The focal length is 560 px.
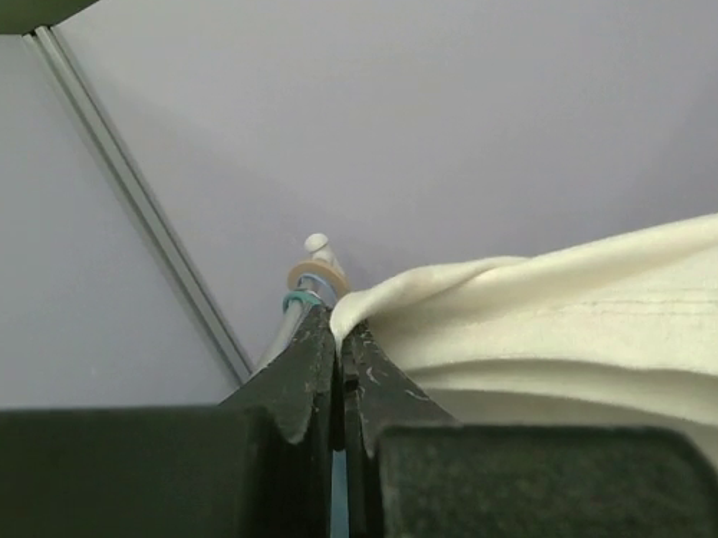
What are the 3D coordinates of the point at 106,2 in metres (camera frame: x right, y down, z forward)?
(-0.289, -0.306, 0.621)

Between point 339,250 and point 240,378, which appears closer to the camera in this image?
point 240,378

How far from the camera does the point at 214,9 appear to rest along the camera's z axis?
61.7cm

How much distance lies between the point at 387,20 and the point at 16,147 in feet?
1.378

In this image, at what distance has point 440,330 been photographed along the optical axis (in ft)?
0.546

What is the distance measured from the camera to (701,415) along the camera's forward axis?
0.552 feet

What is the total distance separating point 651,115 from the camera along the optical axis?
0.639 metres

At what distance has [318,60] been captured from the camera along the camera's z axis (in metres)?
0.634

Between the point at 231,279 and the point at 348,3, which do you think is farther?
the point at 231,279

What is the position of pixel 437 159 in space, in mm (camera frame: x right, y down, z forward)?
(94, -132, 672)

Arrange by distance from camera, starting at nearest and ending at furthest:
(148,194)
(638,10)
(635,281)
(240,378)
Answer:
(240,378) → (635,281) → (638,10) → (148,194)

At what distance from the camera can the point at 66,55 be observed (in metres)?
0.645

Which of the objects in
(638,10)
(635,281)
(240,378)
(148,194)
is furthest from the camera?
(148,194)

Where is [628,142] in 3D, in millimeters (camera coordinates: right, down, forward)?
(316, -149, 653)

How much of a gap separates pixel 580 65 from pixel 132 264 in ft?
1.877

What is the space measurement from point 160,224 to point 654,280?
0.650 m

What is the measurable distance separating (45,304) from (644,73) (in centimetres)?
68.3

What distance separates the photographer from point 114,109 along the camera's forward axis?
0.671m

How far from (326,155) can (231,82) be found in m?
0.140

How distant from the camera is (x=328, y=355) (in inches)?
4.49

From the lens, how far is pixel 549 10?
1.972 feet

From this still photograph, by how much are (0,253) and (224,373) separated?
0.335 m

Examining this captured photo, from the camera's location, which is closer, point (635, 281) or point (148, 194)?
point (635, 281)
